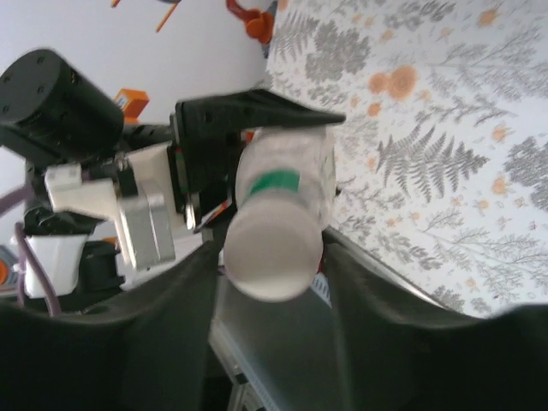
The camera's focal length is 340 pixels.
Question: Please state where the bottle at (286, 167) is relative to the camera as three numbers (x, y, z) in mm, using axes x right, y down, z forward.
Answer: (6, -20, 185)

